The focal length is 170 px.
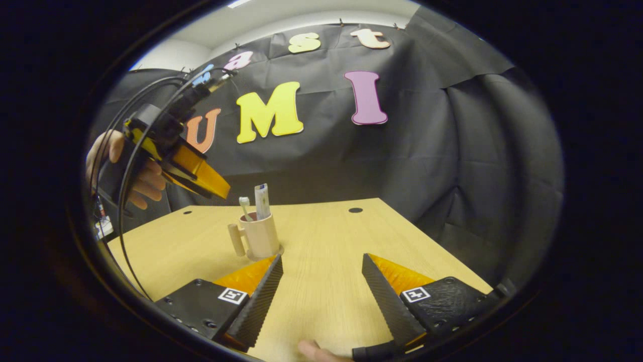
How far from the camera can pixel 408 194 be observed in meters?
0.575

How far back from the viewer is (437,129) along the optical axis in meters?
0.496

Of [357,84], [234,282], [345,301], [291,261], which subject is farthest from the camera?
[357,84]

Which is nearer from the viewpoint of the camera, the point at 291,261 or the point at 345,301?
the point at 345,301

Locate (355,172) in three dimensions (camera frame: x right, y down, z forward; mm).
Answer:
(116, -53, 576)

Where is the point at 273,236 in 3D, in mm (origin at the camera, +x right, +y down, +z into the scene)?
(-101, 115, 294)

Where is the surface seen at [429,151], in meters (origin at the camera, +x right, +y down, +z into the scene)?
(0.422, -0.150, 0.524)

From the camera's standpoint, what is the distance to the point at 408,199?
58.0 centimetres

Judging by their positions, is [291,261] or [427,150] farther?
[427,150]

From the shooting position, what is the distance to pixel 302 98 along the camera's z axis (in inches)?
20.88

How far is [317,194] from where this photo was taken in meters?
0.604

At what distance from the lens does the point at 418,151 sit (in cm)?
53.2

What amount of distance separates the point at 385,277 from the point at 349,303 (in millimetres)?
152

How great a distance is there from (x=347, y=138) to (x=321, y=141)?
0.093 m

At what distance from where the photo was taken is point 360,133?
54.1 cm

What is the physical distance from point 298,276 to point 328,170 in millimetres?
428

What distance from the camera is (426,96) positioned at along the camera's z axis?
0.466m

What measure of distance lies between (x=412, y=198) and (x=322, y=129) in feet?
1.530

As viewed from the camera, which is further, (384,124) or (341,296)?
(384,124)

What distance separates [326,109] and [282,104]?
0.588 feet

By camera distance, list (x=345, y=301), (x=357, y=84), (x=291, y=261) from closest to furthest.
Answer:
(x=345, y=301) < (x=291, y=261) < (x=357, y=84)

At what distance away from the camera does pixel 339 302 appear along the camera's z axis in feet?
0.556

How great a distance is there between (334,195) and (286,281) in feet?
1.381
